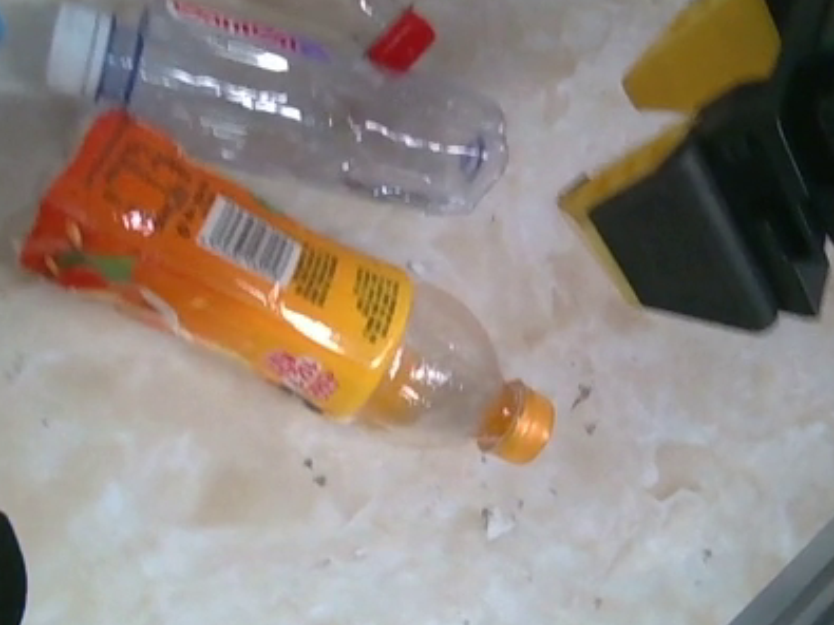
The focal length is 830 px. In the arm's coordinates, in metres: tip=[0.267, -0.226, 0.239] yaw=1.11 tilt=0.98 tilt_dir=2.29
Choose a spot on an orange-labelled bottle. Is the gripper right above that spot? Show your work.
Orange-labelled bottle: pixel (260, 290)
Going straight down, the gripper lands at: (92, 599)
Error right in the image: about 0.027 m
Error up in the image: about 0.094 m
Image right, in the arm's axes = (cos(yaw), sin(yaw)) = (cos(1.11), sin(1.11)) = (0.445, 0.896)
Image up, in the arm's axes = (-sin(yaw), cos(yaw)) = (-0.896, 0.445)
Move = error right * image right + error up * image up = 0.027 * (0.445, 0.896) + 0.094 * (-0.896, 0.445) = (-0.072, 0.066) m
Goal = tip + move = (0.267, -0.226) + (-0.072, 0.066) = (0.195, -0.160) m
Distance to move = sqrt((-0.072)^2 + 0.066^2) = 0.098 m
Lined up (within 0.02 m)? 0.098 >= 0.02, so no
